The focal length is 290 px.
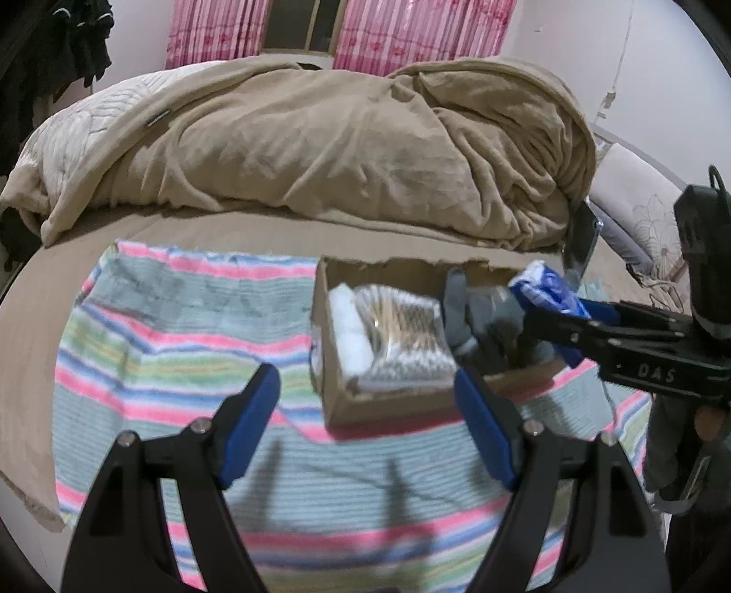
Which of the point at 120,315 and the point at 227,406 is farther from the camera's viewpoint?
the point at 120,315

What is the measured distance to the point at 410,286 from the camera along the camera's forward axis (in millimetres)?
275

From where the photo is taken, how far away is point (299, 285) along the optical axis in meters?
0.279

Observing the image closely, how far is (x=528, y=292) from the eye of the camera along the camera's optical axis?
6.14 inches

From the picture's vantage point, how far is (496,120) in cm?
43.2

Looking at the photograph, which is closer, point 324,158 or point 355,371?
point 355,371

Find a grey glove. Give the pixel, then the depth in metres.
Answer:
(488,312), 0.255 metres

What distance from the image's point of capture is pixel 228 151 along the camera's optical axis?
0.334 m

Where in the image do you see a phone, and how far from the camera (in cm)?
[583, 238], 50.4 cm

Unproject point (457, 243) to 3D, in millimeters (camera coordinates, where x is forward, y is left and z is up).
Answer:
(491, -167, 97)

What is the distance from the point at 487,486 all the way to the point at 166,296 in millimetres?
341

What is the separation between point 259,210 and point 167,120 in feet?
0.745

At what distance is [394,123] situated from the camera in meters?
0.407

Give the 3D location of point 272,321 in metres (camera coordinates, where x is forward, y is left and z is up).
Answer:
(0.269, 0.091, -0.024)

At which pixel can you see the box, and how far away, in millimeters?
(348, 410), 168 millimeters

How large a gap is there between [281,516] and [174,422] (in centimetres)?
10.9

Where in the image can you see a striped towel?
(181,331)

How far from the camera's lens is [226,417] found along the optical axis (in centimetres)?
7.8

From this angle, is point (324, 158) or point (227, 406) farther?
point (324, 158)

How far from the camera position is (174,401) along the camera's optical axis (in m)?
0.180

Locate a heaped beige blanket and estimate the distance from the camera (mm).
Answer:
(344,145), 375 mm

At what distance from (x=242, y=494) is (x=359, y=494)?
0.267 ft
